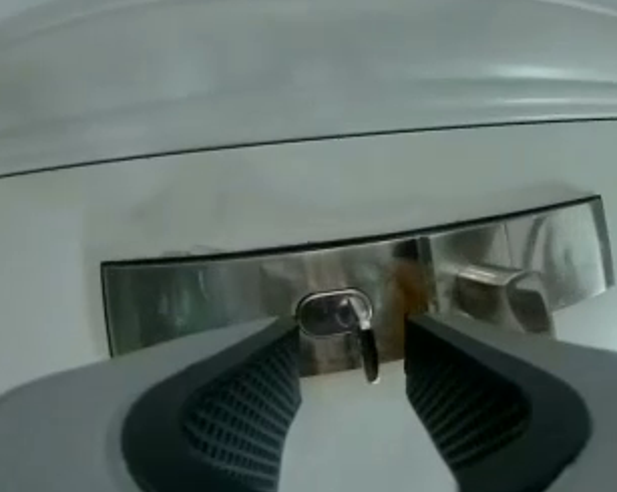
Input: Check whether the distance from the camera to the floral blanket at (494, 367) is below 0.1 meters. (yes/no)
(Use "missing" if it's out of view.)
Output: missing
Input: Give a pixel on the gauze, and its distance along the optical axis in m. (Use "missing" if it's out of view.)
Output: missing
